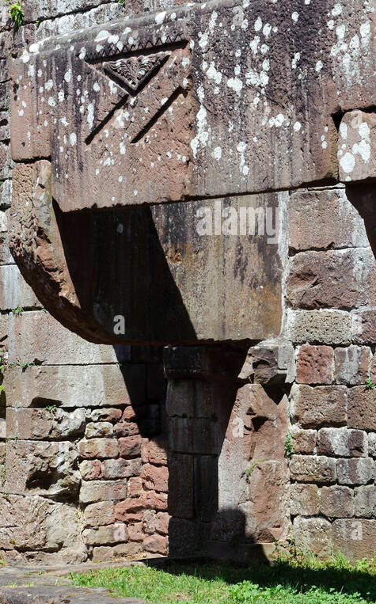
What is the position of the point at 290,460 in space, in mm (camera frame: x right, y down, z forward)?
(638, 988, 8088)

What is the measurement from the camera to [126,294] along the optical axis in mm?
6735

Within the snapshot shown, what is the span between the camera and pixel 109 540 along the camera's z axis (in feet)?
31.3

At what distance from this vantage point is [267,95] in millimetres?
5124

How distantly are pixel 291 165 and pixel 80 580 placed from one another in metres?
2.44

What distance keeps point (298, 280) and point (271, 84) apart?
10.0 ft

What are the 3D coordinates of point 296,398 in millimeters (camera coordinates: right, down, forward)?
(678, 603, 8082)

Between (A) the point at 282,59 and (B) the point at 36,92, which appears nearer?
(A) the point at 282,59

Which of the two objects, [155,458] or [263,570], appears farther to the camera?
[155,458]

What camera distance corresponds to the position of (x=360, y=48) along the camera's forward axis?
4704 millimetres

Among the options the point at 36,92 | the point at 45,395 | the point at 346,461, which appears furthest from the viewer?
the point at 45,395

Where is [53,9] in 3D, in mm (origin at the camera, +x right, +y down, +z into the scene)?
(-987, -2147, 9458)

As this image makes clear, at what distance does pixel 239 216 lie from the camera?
27.1ft

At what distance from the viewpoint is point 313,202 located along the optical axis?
26.0ft

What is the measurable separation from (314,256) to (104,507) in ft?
9.02

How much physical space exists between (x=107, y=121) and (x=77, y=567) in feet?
8.20

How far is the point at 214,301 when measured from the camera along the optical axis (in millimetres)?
8277

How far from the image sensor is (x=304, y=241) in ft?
26.2

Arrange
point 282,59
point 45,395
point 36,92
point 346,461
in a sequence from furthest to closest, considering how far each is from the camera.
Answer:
point 45,395 → point 346,461 → point 36,92 → point 282,59

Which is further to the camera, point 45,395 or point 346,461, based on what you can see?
point 45,395

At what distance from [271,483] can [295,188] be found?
3383mm

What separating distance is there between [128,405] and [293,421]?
1.89 meters

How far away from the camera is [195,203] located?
8207 millimetres
